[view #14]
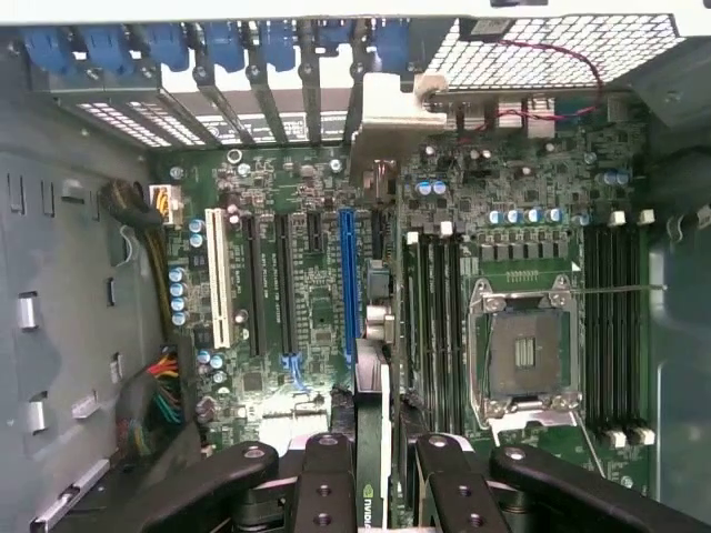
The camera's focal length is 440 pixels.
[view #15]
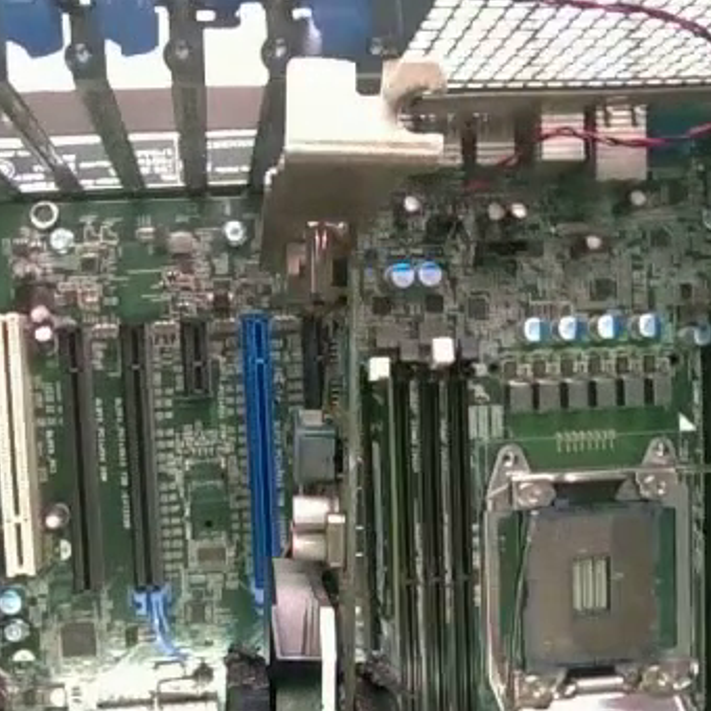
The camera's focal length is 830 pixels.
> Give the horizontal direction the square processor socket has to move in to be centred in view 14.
left
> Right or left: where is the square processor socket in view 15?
right
